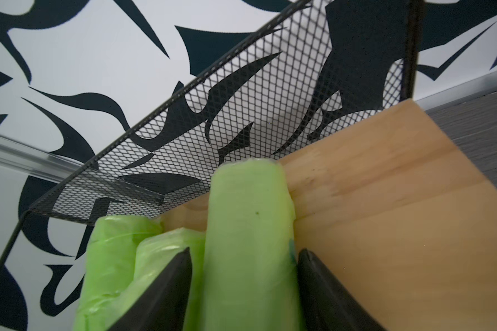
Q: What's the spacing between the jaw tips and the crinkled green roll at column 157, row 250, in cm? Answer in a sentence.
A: Measured from the fingertips, the crinkled green roll at column 157, row 250 is 4.9 centimeters away.
